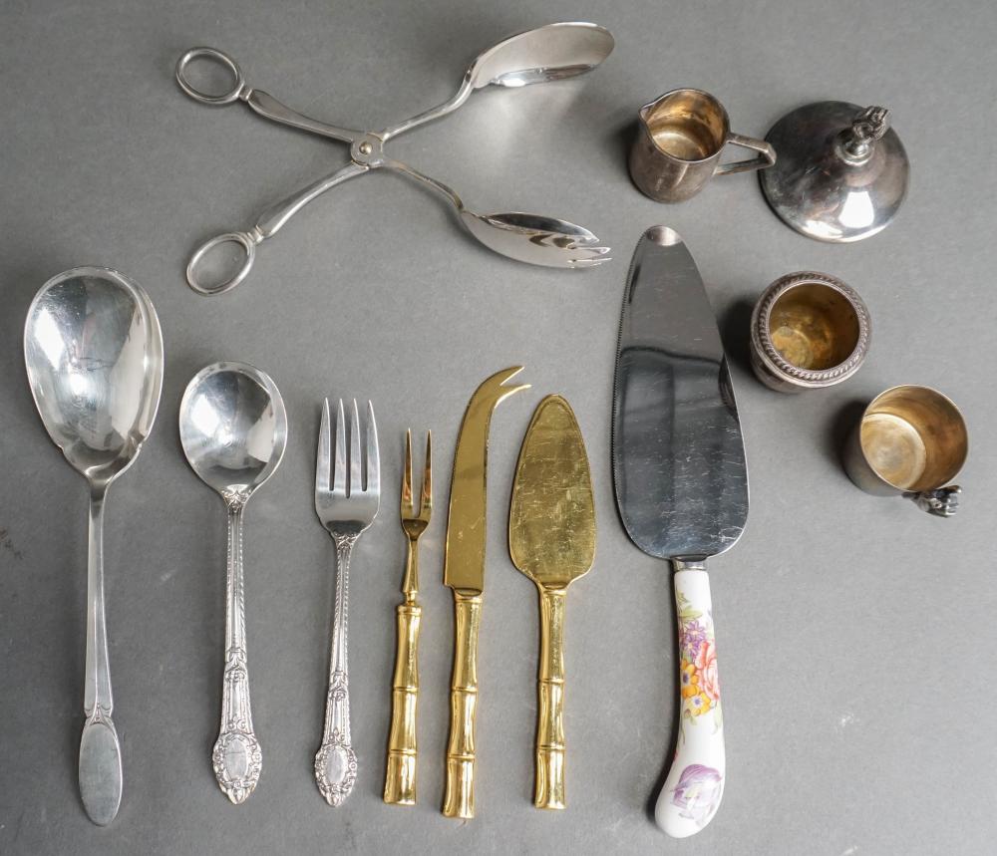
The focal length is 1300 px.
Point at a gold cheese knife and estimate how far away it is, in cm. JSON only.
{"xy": [467, 581], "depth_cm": 53.5}
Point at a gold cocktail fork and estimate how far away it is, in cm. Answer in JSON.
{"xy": [408, 633], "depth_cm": 52.6}
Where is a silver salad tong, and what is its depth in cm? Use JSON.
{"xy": [370, 153], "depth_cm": 57.2}
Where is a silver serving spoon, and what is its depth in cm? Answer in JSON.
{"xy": [100, 442], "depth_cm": 53.4}
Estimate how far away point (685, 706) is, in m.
0.53
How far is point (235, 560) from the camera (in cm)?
52.6
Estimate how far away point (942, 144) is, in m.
0.62
